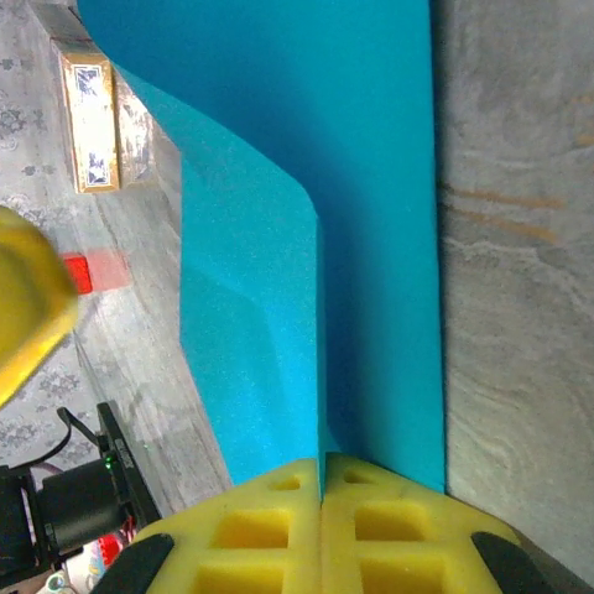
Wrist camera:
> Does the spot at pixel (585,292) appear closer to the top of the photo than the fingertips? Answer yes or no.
yes
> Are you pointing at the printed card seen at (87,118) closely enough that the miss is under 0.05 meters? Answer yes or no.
no
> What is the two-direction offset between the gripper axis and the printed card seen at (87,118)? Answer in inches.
4 inches left / 2 inches up
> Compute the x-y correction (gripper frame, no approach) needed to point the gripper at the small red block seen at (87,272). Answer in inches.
7 inches left / 3 inches down
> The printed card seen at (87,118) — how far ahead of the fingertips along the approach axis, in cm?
14 centimeters
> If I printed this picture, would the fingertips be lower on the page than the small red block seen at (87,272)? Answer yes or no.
yes
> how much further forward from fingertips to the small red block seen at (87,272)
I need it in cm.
28 centimeters
